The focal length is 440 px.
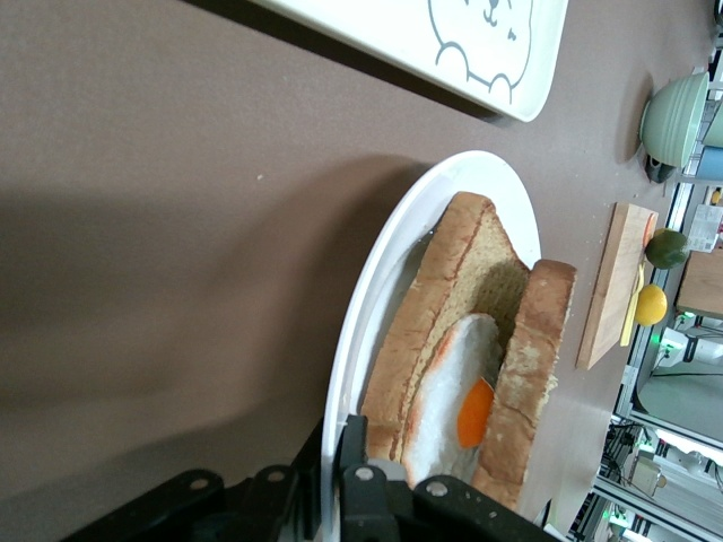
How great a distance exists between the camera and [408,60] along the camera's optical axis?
163 millimetres

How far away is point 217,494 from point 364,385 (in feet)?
0.255

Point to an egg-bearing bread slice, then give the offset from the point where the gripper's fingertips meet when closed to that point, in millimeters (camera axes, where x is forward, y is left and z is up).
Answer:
[537, 374], offset (7, -78, 24)

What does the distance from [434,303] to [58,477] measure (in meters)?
0.130

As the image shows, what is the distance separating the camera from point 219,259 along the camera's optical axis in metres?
0.135

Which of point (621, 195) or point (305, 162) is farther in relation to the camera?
point (621, 195)

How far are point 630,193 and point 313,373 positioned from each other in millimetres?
657

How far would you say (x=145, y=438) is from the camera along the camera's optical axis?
12.9 centimetres

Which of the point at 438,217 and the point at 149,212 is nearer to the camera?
the point at 149,212

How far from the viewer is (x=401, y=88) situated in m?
0.184

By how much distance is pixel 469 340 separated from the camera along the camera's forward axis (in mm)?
193

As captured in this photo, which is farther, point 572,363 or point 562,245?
point 572,363

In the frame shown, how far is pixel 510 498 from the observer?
0.162 meters

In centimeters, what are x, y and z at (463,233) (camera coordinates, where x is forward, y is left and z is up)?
(17.8, -4.0, 1.7)

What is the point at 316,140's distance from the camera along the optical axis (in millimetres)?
155

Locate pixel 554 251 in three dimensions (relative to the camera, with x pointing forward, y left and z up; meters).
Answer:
(0.413, -0.179, 0.024)

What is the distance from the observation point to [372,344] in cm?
17.8
